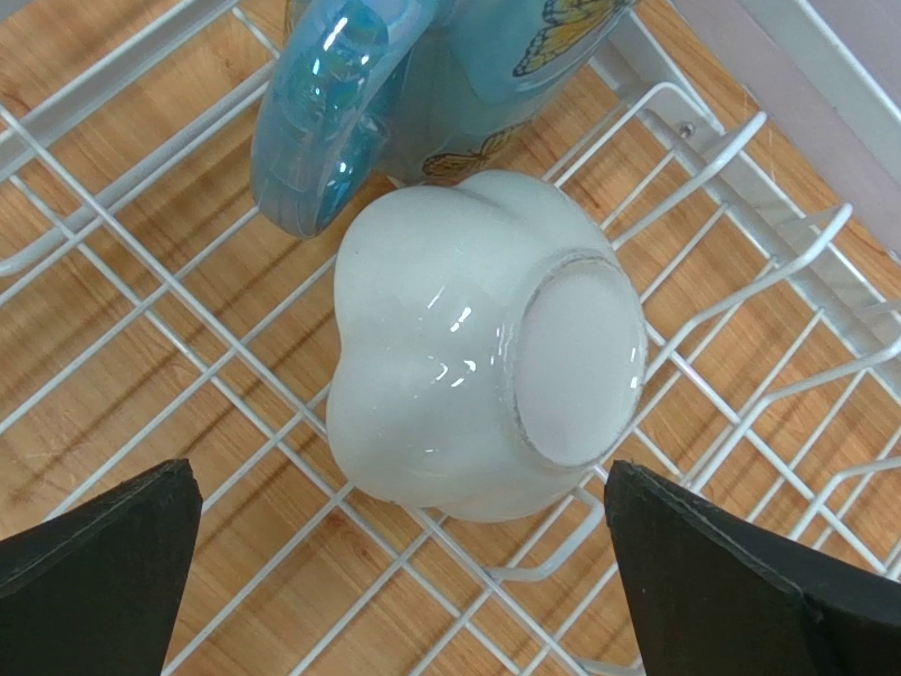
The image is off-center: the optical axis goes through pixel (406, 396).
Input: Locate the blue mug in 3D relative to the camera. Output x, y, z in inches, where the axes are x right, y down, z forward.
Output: (0.2, -2.9, 6.8)
